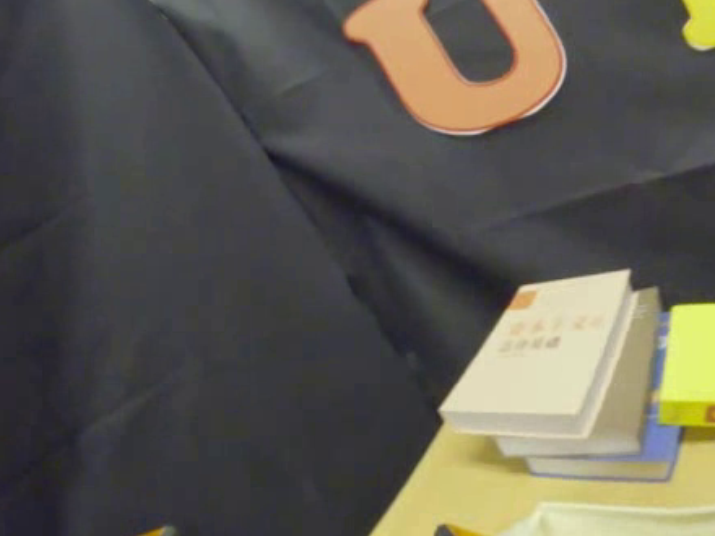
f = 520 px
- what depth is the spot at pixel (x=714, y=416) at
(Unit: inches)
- 16.6 inches from the camera.
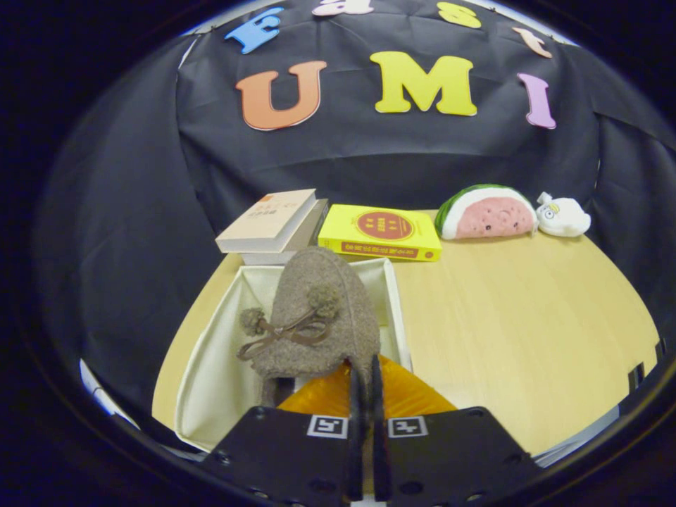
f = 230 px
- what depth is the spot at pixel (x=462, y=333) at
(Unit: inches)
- 11.9 inches from the camera.
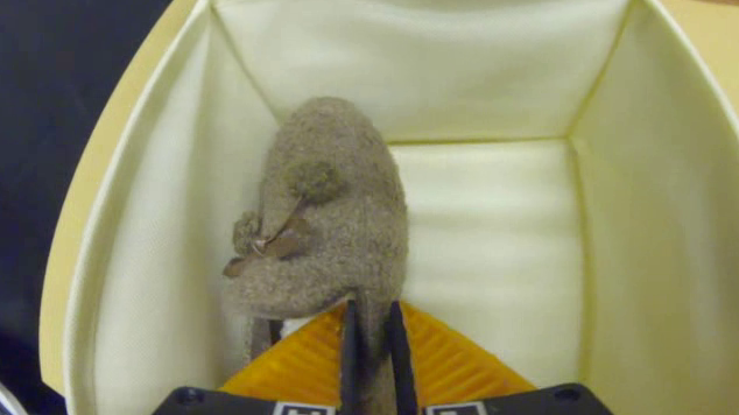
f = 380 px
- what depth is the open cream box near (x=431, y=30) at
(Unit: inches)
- 5.5 inches from the camera.
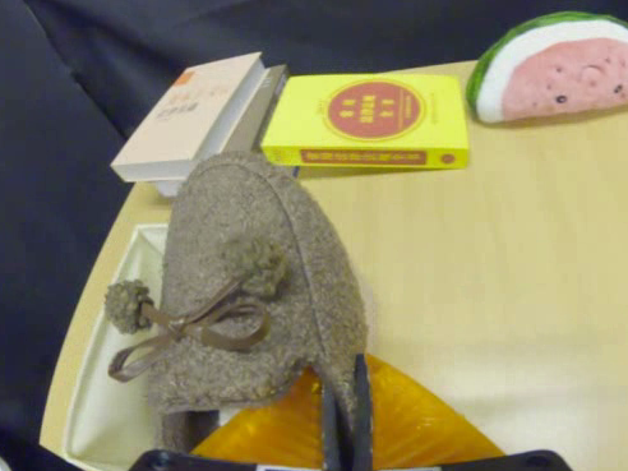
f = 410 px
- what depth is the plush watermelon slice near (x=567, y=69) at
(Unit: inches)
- 16.4 inches from the camera.
